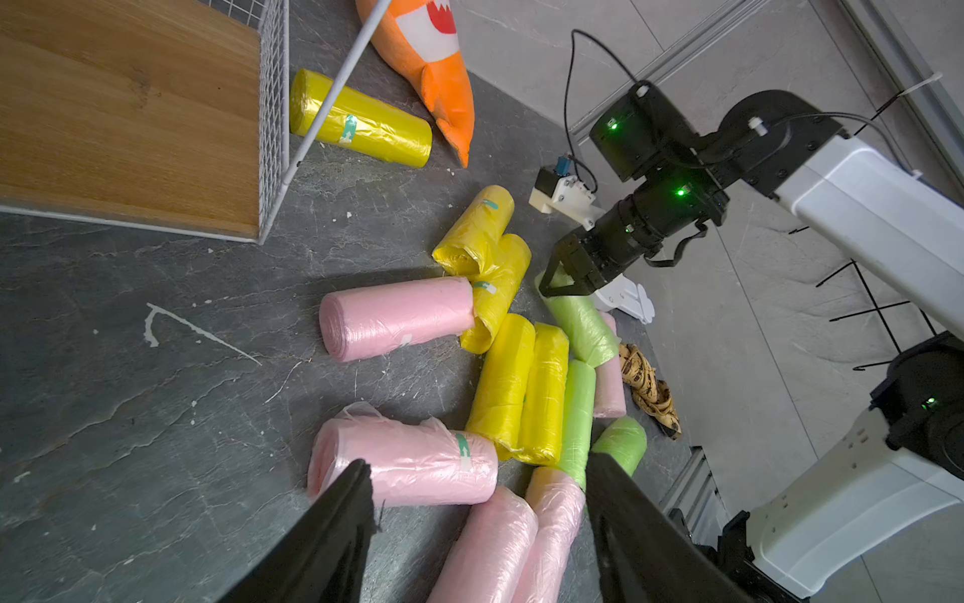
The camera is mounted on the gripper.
<question>Pulled directly away from the camera, would the green roll at column 620, row 440 lead the way ahead of the pink roll at column 379, row 319?
Options: no | yes</question>
<answer>yes</answer>
<question>If someone who confuses left with right were asked to point at the object on the left here, which would they point at, the pink roll at column 379, row 319 or the green roll at column 620, row 440?
Options: the pink roll | the green roll</question>
<answer>the green roll</answer>
<question>If the arm adds an item to the right end of the row formed by the green roll at column 620, row 440 and the pink roll at column 379, row 319, which one does it go next to, the green roll at column 620, row 440 or the pink roll at column 379, row 319?
Options: the green roll | the pink roll</question>
<answer>the green roll</answer>
<question>With focus locked on the pink roll at column 379, row 319, does the green roll at column 620, row 440 sit in front of the focus or behind the focus?
Options: behind the focus | in front of the focus</question>
<answer>behind the focus</answer>
